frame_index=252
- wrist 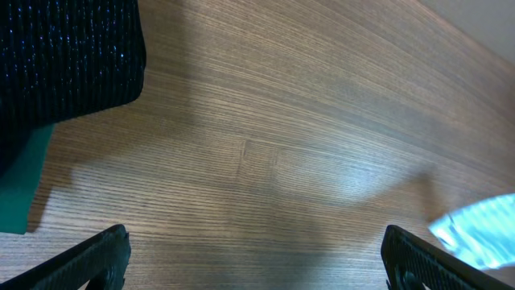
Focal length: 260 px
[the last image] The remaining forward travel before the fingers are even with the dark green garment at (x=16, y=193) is 0.065 m.
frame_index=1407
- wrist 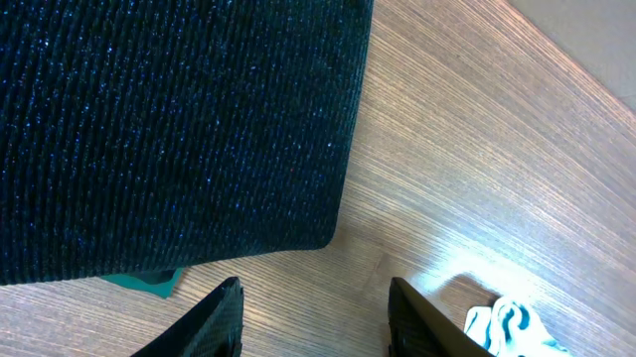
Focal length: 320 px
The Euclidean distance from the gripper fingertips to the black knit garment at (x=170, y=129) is 0.072 m.
